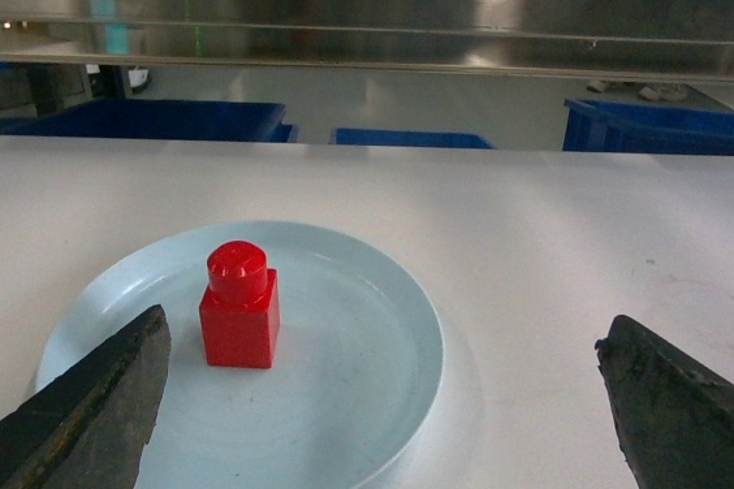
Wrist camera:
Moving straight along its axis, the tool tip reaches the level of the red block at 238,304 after 10.7 cm.
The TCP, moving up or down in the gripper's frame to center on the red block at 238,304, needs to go 8.6 cm down.
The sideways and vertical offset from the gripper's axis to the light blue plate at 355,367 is 0.1 cm to the left and 12.5 cm down.
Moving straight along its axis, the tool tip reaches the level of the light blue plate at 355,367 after 10.6 cm.
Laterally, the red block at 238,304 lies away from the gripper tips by 5.5 cm to the left.
